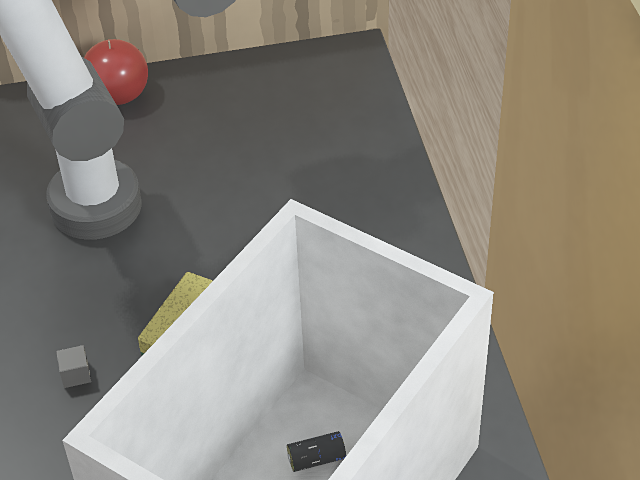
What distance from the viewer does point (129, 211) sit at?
1.45 metres

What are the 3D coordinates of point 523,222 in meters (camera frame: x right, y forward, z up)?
(0.277, 1.837, 0.024)

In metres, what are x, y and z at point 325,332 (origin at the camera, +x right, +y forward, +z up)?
(0.005, 1.254, -0.086)

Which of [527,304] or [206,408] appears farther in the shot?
[527,304]

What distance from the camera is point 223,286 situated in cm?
110.7

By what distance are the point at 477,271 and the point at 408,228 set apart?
1.11 meters

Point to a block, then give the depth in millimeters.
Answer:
(73, 366), 1299 millimeters

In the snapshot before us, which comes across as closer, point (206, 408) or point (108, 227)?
point (206, 408)

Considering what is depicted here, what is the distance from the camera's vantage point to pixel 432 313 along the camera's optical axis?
113.7 cm

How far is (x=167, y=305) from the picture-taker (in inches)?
53.00

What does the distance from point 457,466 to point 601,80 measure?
0.47m

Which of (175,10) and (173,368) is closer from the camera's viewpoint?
(173,368)

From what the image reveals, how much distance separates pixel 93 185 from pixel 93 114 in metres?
0.10

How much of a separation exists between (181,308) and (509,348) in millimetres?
815

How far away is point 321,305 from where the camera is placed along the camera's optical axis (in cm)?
122.8

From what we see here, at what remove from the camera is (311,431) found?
1.27m

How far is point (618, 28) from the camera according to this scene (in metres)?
1.36

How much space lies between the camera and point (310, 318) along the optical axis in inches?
49.33
